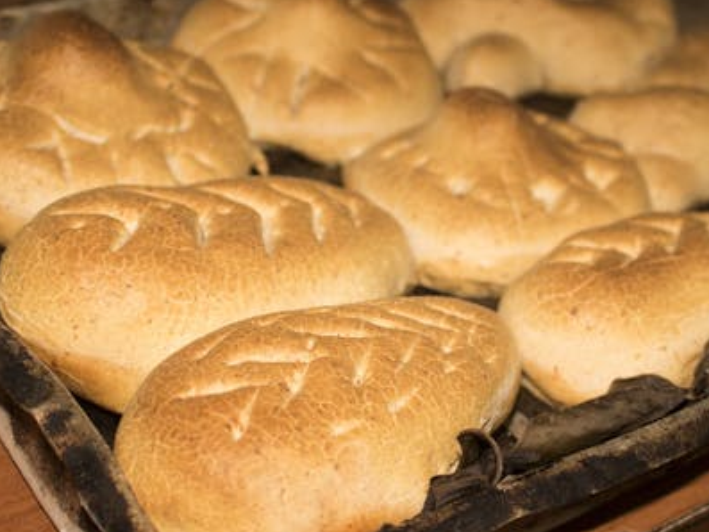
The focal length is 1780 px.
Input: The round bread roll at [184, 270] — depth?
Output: 578 mm
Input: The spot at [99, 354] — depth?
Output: 570 mm
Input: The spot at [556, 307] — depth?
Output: 603 mm
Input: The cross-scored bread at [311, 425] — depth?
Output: 523 mm
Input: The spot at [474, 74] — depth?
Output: 765 mm
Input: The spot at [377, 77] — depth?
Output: 726 mm
